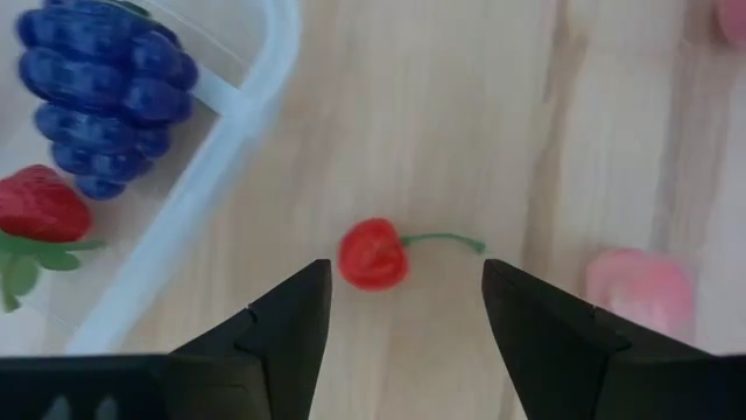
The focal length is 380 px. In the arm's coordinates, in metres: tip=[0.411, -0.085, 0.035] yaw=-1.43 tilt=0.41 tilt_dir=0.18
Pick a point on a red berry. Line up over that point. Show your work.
Red berry: at (374, 266)
Where the gripper would land: (406, 272)
Error right in the image ≈ -0.011 m
Error up in the image ≈ 0.002 m
Image right, in the arm's axes = (cos(yaw), sin(yaw)) = (cos(-1.43), sin(-1.43)) = (0.140, -0.990)
Image up, in the arm's axes = (-sin(yaw), cos(yaw)) = (0.990, 0.140)
Move = error right × image right + error up × image up = -0.011 × (0.140, -0.990) + 0.002 × (0.990, 0.140) = (0.000, 0.011) m
New position = tip + move = (0.411, -0.085) + (0.000, 0.011) = (0.411, -0.074) m
Distance to move = √(0.000² + 0.011²) = 0.011 m
Lined up before the move (within 0.02 m)? 0.011 < 0.02, so yes
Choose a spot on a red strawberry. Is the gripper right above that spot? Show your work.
Red strawberry: at (44, 215)
Where the gripper would land: (406, 272)
Error right in the image ≈ -0.126 m
Error up in the image ≈ 0.019 m
Image right, in the arm's axes = (cos(yaw), sin(yaw)) = (cos(-1.43), sin(-1.43)) = (0.140, -0.990)
Image up, in the arm's axes = (-sin(yaw), cos(yaw)) = (0.990, 0.140)
Move = error right × image right + error up × image up = -0.126 × (0.140, -0.990) + 0.019 × (0.990, 0.140) = (0.001, 0.127) m
New position = tip + move = (0.411, -0.085) + (0.001, 0.127) = (0.412, 0.042) m
Distance to move = √(0.001² + 0.127²) = 0.127 m
Lined up (within 0.02 m)? 0.127 ≥ 0.02, so no
